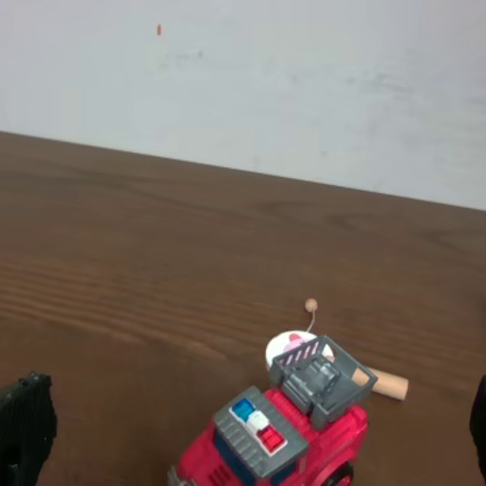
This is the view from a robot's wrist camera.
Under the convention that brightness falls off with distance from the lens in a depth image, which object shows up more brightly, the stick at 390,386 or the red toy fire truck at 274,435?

The red toy fire truck.

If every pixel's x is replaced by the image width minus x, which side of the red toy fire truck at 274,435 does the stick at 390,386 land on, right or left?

Left.

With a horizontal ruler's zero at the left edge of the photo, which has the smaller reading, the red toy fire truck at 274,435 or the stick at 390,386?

The red toy fire truck.

